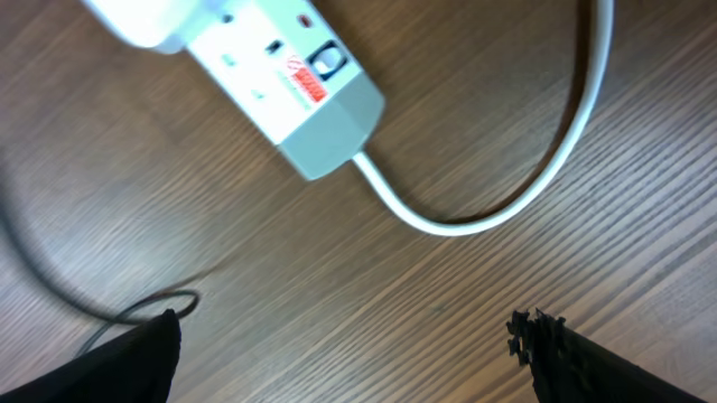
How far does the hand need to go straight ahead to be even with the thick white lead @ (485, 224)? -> 15.1 centimeters from the fingertips.
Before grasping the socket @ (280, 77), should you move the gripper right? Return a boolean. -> False
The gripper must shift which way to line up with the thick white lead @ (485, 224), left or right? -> Right, judging by the image.
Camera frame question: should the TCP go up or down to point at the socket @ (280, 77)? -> Needs to go up.
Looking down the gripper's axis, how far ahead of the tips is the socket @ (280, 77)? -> Around 13.8 centimeters forward.
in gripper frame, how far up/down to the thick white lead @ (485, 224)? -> Go 4.9 centimeters down.
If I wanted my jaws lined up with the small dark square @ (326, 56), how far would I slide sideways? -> Best guess: 1.7 centimeters left.
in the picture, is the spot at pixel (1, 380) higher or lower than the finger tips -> In the picture, the spot at pixel (1, 380) appears lower than the finger tips.
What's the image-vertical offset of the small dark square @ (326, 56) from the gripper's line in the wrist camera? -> Move 6.0 centimeters up.
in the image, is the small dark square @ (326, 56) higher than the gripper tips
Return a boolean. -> True.
